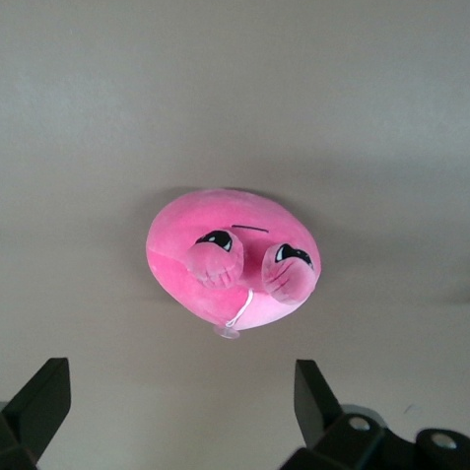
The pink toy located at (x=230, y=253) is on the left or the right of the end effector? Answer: Looks like right.
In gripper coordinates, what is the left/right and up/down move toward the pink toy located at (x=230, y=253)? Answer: You'd move 29 mm to the right and 37 mm up.
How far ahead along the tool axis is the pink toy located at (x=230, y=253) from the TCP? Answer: Approx. 148 mm.
